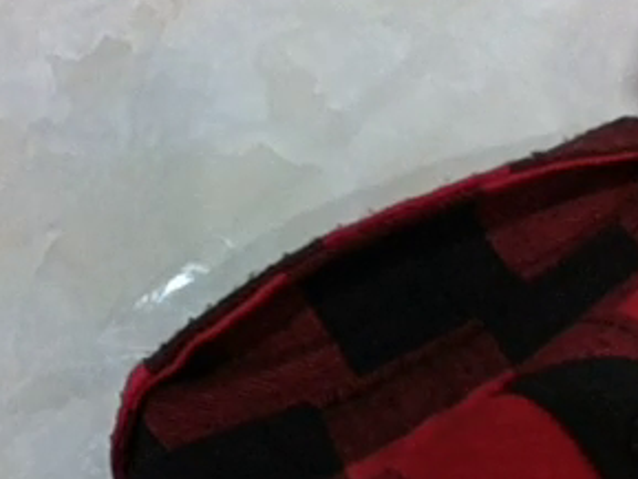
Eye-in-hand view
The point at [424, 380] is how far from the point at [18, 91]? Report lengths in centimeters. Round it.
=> 13 cm
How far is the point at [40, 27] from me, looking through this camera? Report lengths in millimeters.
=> 197 mm
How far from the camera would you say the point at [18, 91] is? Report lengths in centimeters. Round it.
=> 19 cm
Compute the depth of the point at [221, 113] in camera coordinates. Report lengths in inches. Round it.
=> 7 in
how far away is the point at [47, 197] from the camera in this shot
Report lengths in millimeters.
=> 178 mm
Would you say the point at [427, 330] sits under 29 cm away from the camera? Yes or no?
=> yes
